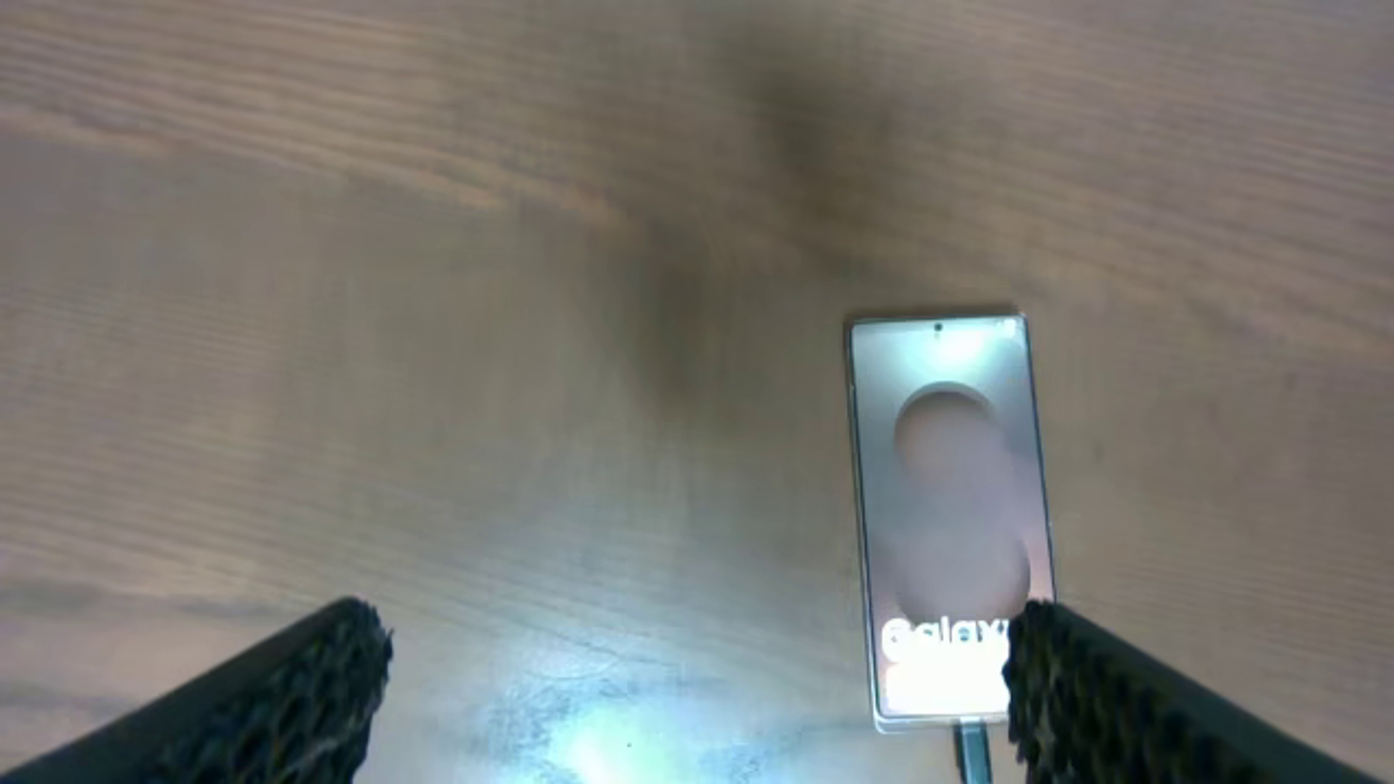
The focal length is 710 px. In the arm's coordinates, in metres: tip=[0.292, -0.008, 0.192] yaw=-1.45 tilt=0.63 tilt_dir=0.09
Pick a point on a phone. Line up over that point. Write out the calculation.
Phone: pixel (946, 434)
Spot straight below the gripper: (686, 557)
Error right in the image ≈ 0.106 m
Error up in the image ≈ 0.052 m
Image right, in the arm's axes = (cos(yaw), sin(yaw)) = (cos(-1.45), sin(-1.45)) = (0.121, -0.993)
Image up, in the arm's axes = (-sin(yaw), cos(yaw)) = (0.993, 0.121)
Move = error right × image right + error up × image up = 0.106 × (0.121, -0.993) + 0.052 × (0.993, 0.121) = (0.064, -0.099) m
New position = tip + move = (0.292, -0.008) + (0.064, -0.099) = (0.356, -0.107) m
Length of the move = √(0.064² + (-0.099)²) = 0.118 m
Lined up before moving (within 0.02 m)? 0.118 ≥ 0.02, so no
